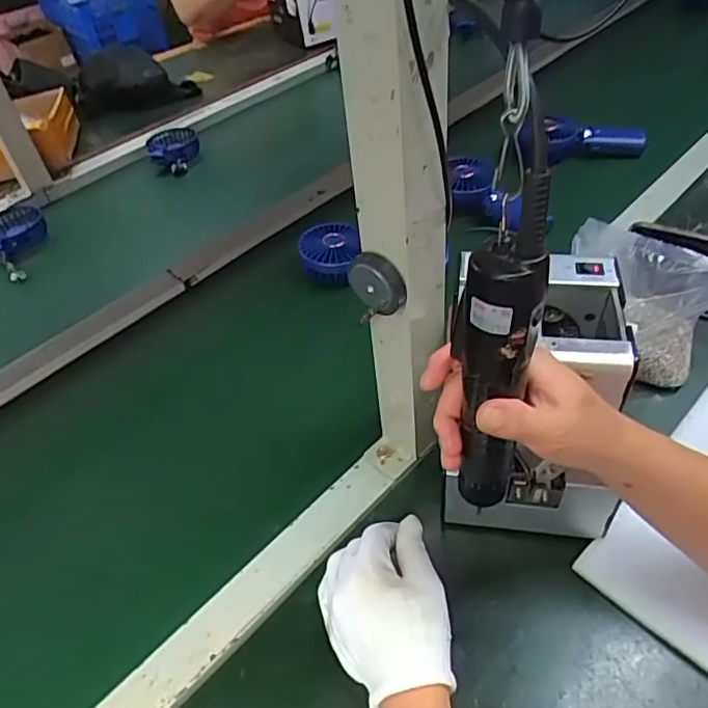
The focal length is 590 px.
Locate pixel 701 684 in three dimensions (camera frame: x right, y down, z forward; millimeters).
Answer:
(229, 218, 387)

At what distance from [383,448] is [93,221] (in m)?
0.62

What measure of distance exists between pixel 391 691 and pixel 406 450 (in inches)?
8.25

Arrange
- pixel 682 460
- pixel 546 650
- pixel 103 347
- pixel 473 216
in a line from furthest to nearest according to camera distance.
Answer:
1. pixel 473 216
2. pixel 103 347
3. pixel 546 650
4. pixel 682 460

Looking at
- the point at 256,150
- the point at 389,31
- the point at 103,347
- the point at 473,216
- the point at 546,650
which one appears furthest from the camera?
the point at 256,150

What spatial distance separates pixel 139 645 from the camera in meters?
0.47

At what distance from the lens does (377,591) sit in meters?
0.38

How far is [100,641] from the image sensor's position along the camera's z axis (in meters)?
0.47

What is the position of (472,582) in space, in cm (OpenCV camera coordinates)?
(9.9, 19.0, 48.6)

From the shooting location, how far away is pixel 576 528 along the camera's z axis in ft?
1.50

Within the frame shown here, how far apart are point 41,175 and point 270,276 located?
0.45 metres

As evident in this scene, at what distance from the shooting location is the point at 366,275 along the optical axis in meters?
0.38

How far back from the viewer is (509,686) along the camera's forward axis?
40.1cm

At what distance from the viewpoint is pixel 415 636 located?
0.37m

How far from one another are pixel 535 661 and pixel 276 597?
19.3 cm

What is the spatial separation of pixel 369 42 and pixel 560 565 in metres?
0.40

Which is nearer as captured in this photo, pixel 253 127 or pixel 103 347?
pixel 103 347

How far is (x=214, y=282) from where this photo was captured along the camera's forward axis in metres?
0.76

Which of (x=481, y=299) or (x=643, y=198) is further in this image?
(x=643, y=198)

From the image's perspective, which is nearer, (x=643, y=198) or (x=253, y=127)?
(x=643, y=198)

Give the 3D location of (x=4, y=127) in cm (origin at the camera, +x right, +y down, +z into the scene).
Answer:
(-52.4, -34.0, 87.7)

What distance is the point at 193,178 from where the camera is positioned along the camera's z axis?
978 mm

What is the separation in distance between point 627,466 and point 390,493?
0.21 meters
